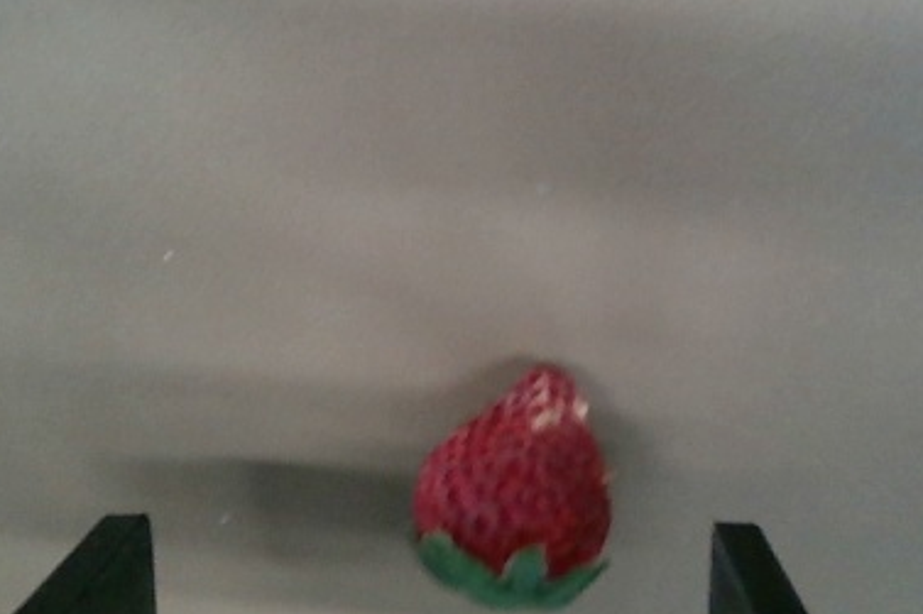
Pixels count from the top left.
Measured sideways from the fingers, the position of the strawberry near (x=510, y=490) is 1.2 cm to the right.
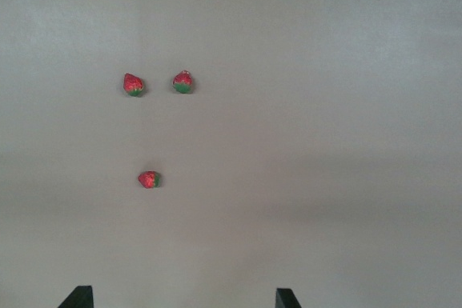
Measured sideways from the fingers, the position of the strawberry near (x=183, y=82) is 2.5 cm to the left.
